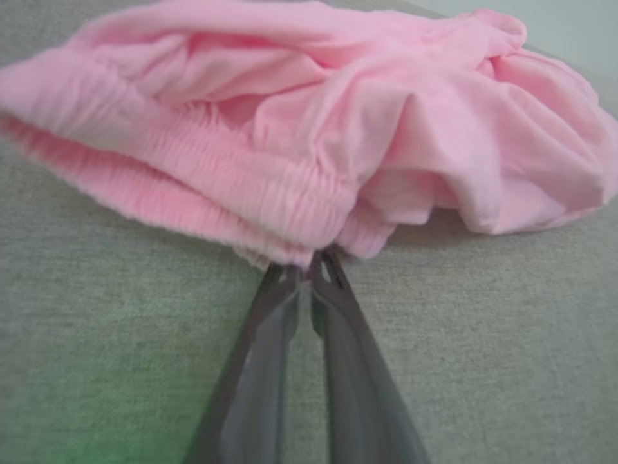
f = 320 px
What's the distance to the spot at <447, 256> from the camera position (metres)?
Roughly 0.132 meters from the viewpoint.
Please verify whether the lens is less than 0.16 meters from the spot at <262, 130>.
yes
distance from camera to the gathered waistband @ <241, 193> (metres)?
That's 0.082 meters.
Please tell me the depth of the spot at <485, 263> as seen from the camera. In metres, please.
It's 0.137 meters away.
The spot at <393, 343> is how far from the camera (metres)?
It's roughly 0.108 meters from the lens.
From the camera, how far is the spot at <151, 386> (metres)?
Approximately 0.080 meters.
How far apart, point to point, are the gathered waistband @ <241, 193> and the spot at <432, 96> (metres)?
Somewhere around 0.057 meters.
